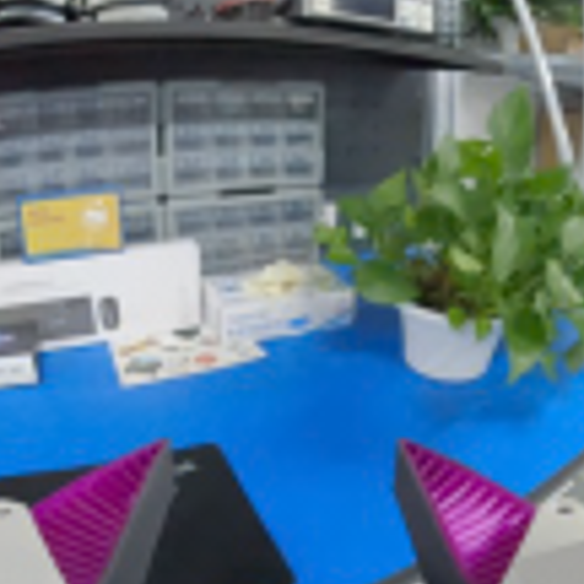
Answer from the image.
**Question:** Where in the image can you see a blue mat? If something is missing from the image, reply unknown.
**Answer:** [310, 408]

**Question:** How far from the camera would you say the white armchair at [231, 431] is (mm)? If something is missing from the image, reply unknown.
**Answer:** unknown

